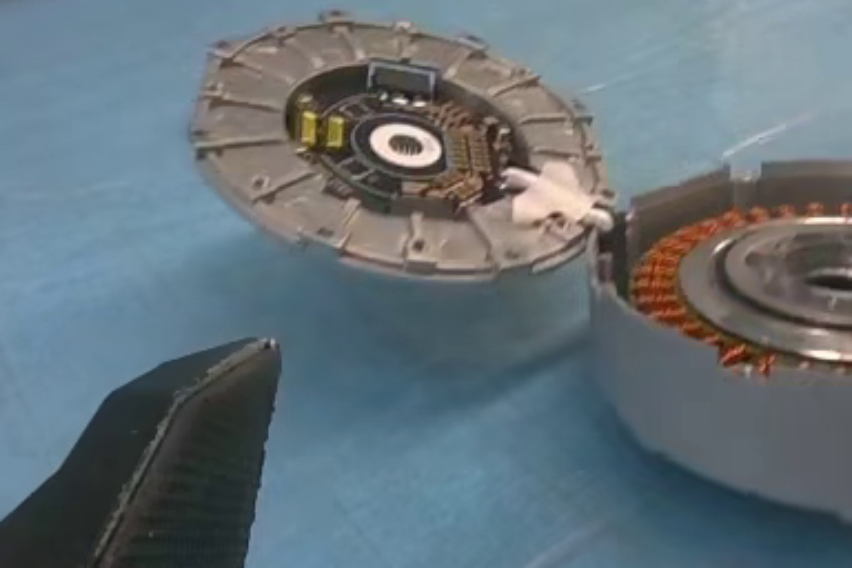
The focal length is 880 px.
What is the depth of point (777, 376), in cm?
13.5
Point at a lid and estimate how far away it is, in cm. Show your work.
Location: (398, 147)
Endpoints: (197, 101), (612, 198)
Span in pixels = sqrt((612 - 197)**2 + (198 - 101)**2) = 426 px
Physical span ~ 8.7 cm
Distance = focal length * physical span / span in pixels = 880 * 8.7 / 426 = 18.0 cm
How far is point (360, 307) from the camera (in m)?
0.210
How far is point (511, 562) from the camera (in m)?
0.150
